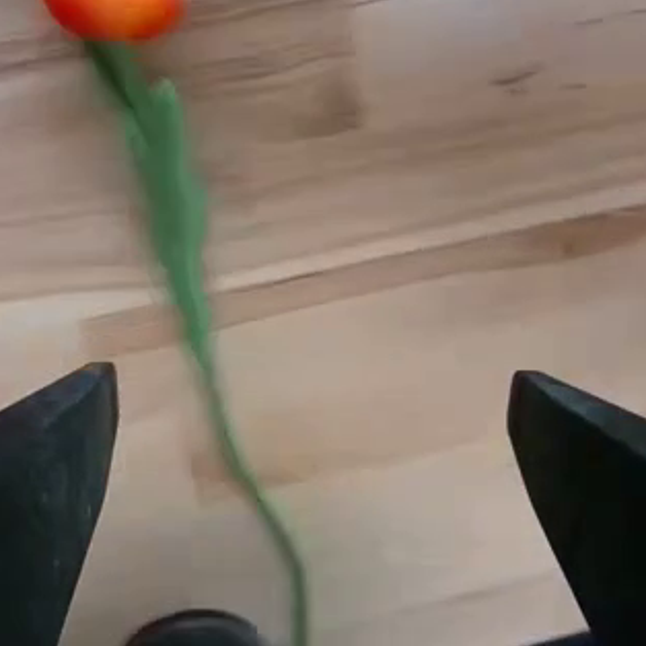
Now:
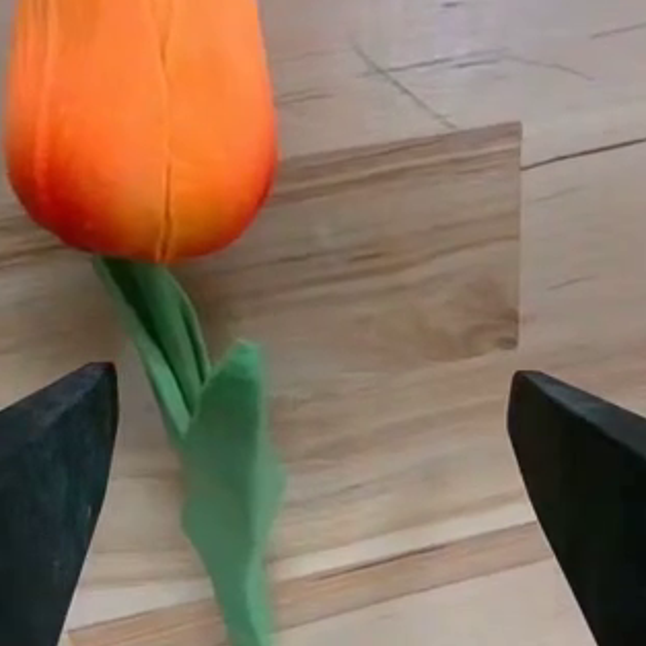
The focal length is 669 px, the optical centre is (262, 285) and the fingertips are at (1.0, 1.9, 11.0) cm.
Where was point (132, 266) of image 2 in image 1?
[107, 55]
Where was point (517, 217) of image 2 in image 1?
[349, 39]
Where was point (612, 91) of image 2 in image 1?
out of view
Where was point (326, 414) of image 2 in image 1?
[238, 172]
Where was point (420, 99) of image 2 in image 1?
out of view
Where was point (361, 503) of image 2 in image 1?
[264, 236]
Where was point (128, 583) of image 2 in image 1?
[118, 287]
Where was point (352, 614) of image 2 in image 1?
[264, 320]
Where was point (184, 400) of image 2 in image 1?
[142, 147]
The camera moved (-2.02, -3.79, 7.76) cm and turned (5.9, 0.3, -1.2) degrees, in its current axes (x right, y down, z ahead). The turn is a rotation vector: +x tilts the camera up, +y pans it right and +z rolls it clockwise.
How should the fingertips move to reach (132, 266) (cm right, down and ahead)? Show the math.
Same point in image 1: (107, 55)
Lens distortion: small
With the camera's turn undone = (107, 55) rotated by (-5.9, -0.3, 1.2) degrees = (112, 126)
Parallax in y = 126 - 266 = -140 px
Pixels from centre = 126 - 285 = -159 px
Depth = (focal length * move down - pixels from centre * move ahead) / parallax = (669 * (-3.79) - (-159) * 7.76) / (-140) = (-2535.51 - (-1233.84)) / (-140) = -1301.67 / (-140) = 9.3 cm
Right of the camera = (x - centre x) * depth / focal length = (132 - 262) * 9.3 / 669 = -1.8 cm
Down from the camera = (y - centre y) * depth / focal length = (266 - 285) * 9.3 / 669 = -0.3 cm
Offset = (right, down, depth) - fingertips = (-1.8, -0.3, 9.3) - (1.0, 1.9, 11.0) = (-2.8, -2.2, -1.7) cm
If I closed now, would that point be between the fingertips? no
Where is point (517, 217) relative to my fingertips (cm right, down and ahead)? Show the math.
Same point in image 1: (349, 39)
Lens distortion: small
With the camera's turn undone = (349, 39) rotated by (-5.9, -0.3, 1.2) degrees = (347, 116)
Parallax in x = 347 - 517 = -170 px
Pixels from centre = 347 - 262 = 85 px
Depth = (focal length * move right - pixels from centre * move ahead) / parallax = (669 * (-2.02) - 85 * 7.76) / (-170) = (-1351.38 - 659.6) / (-170) = -2010.98 / (-170) = 11.8 cm
Right of the camera = (x - centre x) * depth / focal length = (517 - 262) * 11.8 / 669 = 4.5 cm
Down from the camera = (y - centre y) * depth / focal length = (217 - 285) * 11.8 / 669 = -1.2 cm
Offset = (right, down, depth) - fingertips = (4.5, -1.2, 11.8) - (1.0, 1.9, 11.0) = (3.5, -3.1, 0.8) cm
If I closed now, would that point be between the fingertips? no
